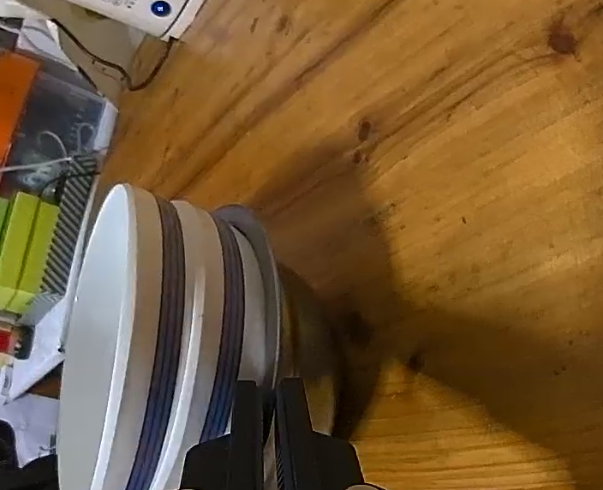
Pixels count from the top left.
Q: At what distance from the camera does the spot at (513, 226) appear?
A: 13.6 centimetres
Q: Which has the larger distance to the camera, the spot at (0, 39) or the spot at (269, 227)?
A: the spot at (0, 39)
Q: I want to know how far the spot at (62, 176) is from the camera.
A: 76.5 centimetres
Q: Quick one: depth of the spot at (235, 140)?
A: 31.6 centimetres
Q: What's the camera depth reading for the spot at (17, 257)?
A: 69.1 centimetres
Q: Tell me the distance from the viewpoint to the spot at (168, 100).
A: 48.3 centimetres
